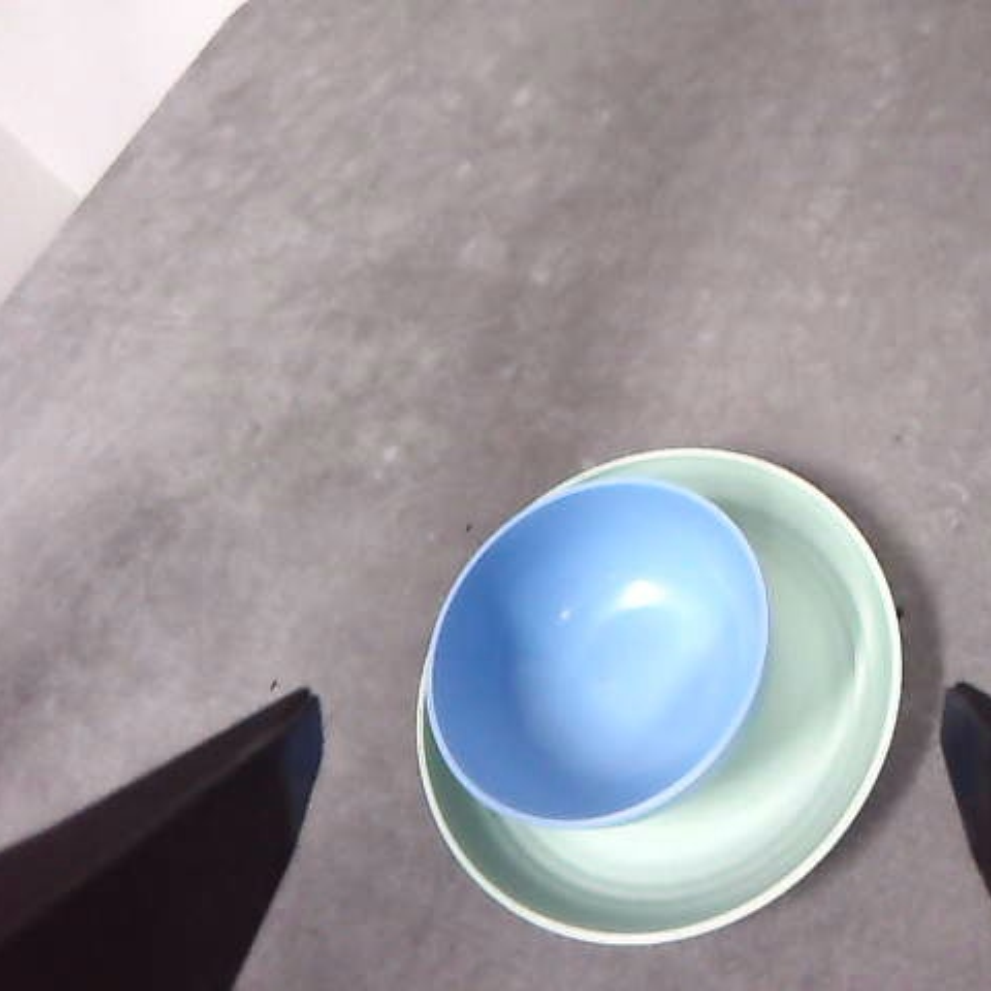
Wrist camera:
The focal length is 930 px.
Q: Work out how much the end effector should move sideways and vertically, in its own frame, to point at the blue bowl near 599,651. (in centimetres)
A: left 1.4 cm, down 13.6 cm
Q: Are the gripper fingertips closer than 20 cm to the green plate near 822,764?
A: no
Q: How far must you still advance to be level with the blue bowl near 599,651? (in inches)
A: 9.6 in
